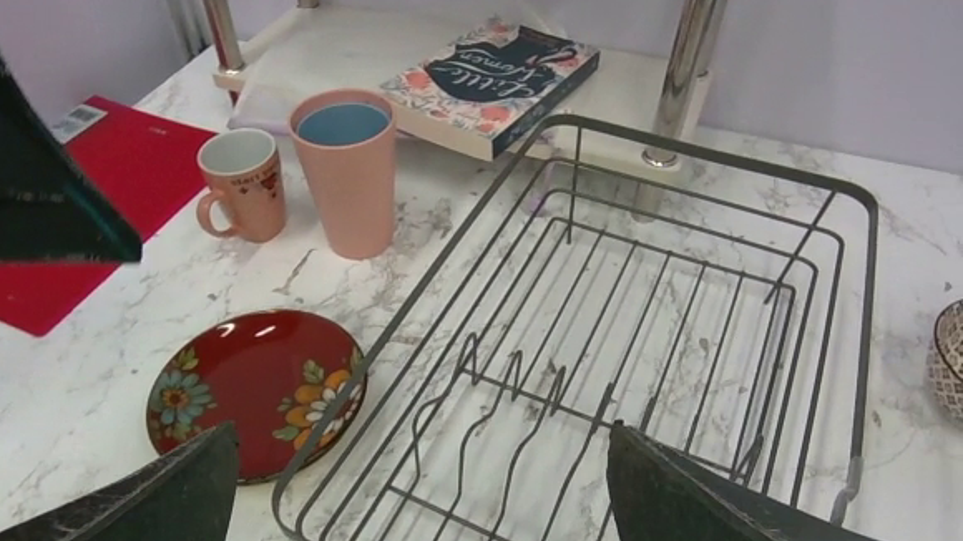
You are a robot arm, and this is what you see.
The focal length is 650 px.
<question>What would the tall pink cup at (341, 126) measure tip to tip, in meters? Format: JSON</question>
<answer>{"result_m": 0.140}</answer>
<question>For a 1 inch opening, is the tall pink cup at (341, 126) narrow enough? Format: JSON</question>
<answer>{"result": false}</answer>
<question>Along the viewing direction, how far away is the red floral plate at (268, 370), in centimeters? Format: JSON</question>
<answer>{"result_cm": 49.3}</answer>
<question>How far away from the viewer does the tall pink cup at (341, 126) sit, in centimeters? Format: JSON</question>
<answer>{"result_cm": 54.3}</answer>
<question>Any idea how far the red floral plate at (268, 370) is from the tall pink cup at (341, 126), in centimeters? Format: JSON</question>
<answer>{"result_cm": 21.5}</answer>
